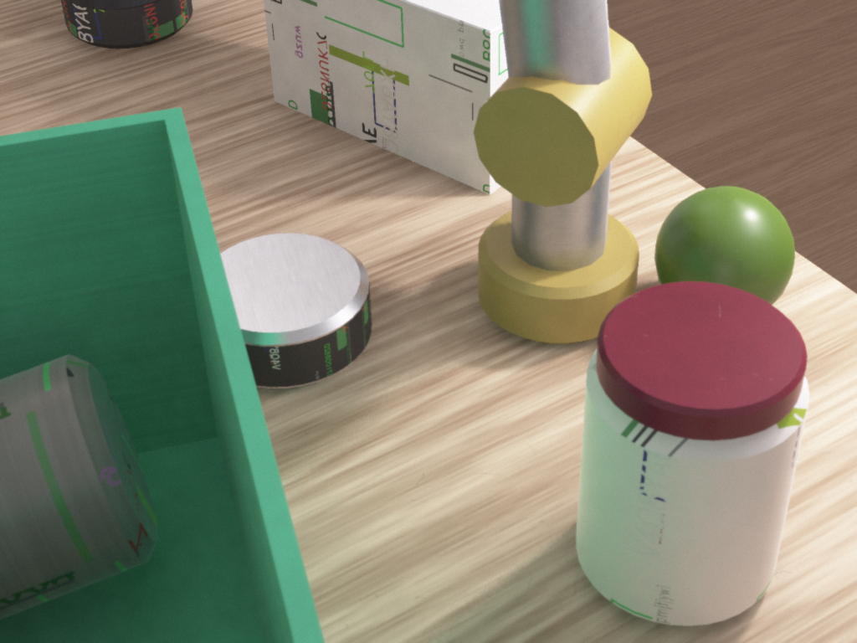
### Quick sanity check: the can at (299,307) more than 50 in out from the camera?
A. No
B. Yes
A. No

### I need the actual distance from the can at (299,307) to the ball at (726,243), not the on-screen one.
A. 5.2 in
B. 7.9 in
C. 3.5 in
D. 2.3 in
B. 7.9 in

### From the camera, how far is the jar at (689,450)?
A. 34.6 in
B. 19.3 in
B. 19.3 in

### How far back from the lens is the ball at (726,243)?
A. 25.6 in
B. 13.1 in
A. 25.6 in

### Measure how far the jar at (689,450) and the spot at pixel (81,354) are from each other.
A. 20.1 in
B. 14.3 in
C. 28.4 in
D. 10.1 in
D. 10.1 in

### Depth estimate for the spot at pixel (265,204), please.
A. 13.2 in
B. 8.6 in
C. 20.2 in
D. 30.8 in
D. 30.8 in

